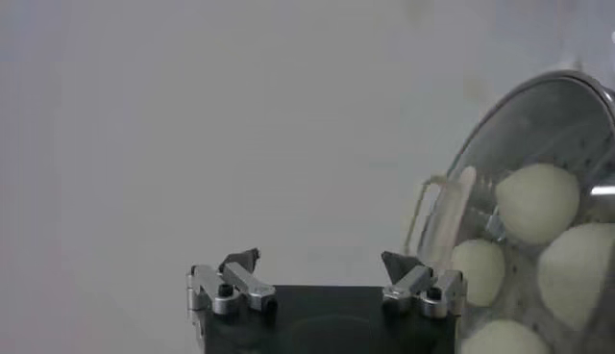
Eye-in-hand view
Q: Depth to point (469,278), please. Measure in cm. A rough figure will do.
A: Around 35 cm.
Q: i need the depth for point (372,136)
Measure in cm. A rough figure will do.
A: 63 cm from the camera.
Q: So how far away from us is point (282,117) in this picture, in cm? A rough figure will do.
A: It's roughly 65 cm from the lens.
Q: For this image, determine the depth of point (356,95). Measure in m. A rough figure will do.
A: Somewhere near 0.64 m.
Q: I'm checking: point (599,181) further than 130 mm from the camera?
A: yep
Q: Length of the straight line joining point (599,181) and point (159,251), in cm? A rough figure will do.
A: Looks like 66 cm.
